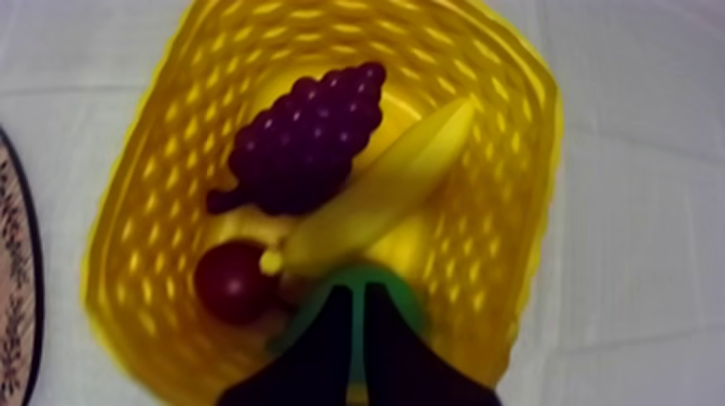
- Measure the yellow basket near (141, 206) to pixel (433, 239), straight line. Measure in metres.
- 0.165 m.
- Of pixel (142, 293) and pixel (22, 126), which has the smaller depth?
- Pixel (142, 293).
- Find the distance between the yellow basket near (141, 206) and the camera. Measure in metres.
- 0.168 m.
